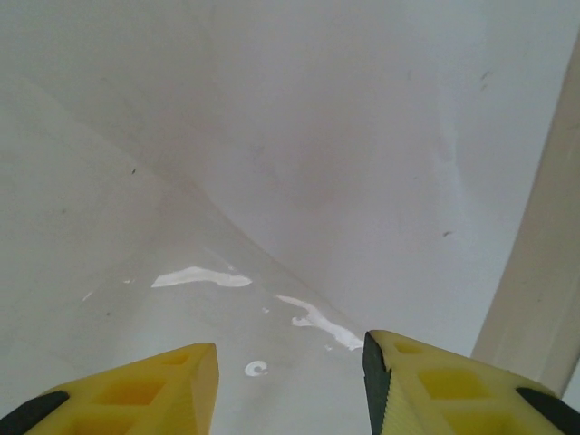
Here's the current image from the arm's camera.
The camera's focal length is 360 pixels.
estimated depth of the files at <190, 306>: 13.3 cm
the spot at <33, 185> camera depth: 11.3 cm
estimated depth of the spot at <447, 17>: 11.7 cm
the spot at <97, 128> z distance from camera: 11.1 cm
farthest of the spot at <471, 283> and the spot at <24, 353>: the spot at <471, 283>
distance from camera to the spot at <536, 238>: 14.8 cm
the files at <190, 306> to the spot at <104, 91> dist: 7.9 cm
